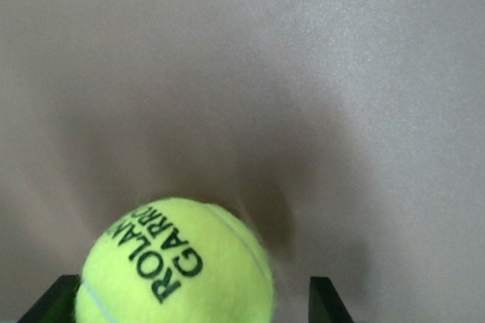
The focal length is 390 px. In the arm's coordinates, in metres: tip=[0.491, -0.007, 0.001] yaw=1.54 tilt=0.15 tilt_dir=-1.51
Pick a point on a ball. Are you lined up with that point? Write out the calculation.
Ball: at (175, 293)
Spot straight below the gripper: (199, 286)
Offset right in the image ~ 0.002 m
Offset up in the image ~ 0.022 m
Image right, in the arm's axes = (cos(yaw), sin(yaw)) = (cos(1.54), sin(1.54)) = (0.031, 1.000)
Image up, in the arm's axes = (-sin(yaw), cos(yaw)) = (-1.000, 0.031)
Move = offset right * image right + offset up * image up = 0.002 * (0.031, 1.000) + 0.022 * (-1.000, 0.031) = (-0.022, 0.003) m
Target = tip + move = (0.491, -0.007) + (-0.022, 0.003) = (0.469, -0.004) m
Length of the move = sqrt((-0.022)**2 + 0.003**2) = 0.022 m
Lined up (within 0.02 m)? 0.022 >= 0.02, so no
